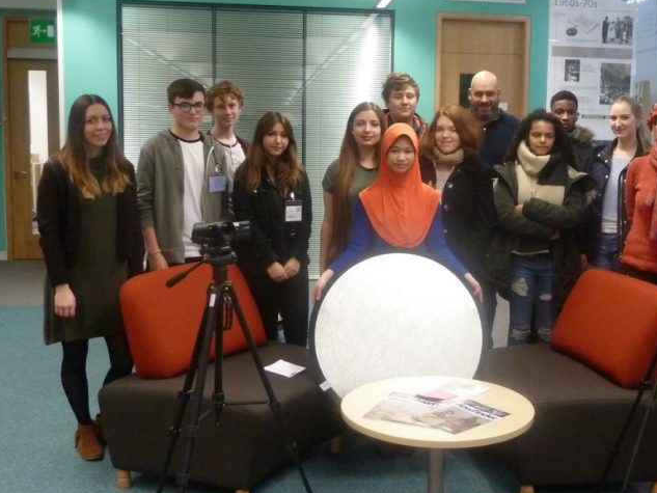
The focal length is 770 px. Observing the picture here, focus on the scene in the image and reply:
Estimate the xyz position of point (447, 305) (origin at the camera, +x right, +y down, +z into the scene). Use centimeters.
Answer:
(45, 22, 284)

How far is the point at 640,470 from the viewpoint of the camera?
2.77m

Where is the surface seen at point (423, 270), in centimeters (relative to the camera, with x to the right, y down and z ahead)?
(36, 9, 288)

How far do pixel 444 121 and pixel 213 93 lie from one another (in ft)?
3.68

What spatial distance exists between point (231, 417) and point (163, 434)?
0.29 meters

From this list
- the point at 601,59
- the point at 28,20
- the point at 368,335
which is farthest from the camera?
the point at 28,20

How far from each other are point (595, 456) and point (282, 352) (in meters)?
1.32

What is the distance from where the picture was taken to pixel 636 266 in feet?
10.4

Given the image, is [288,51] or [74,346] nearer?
[74,346]

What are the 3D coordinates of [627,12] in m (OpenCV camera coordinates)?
(2.35, -1.84, 5.78)

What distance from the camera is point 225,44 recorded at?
6.68 meters

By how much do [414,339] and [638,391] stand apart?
0.82m

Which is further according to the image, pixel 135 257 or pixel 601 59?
pixel 601 59

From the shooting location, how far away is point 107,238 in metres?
3.13

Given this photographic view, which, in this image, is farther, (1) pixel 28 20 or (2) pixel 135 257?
(1) pixel 28 20

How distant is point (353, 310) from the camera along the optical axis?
9.33 feet

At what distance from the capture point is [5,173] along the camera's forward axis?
821 centimetres

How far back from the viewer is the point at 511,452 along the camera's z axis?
9.19 ft

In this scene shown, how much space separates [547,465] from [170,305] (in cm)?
152

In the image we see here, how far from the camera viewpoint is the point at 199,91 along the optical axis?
3.47 metres

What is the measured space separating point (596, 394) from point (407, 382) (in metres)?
0.71

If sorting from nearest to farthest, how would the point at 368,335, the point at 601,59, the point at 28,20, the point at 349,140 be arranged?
the point at 368,335 < the point at 349,140 < the point at 601,59 < the point at 28,20

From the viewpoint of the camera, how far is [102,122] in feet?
10.00
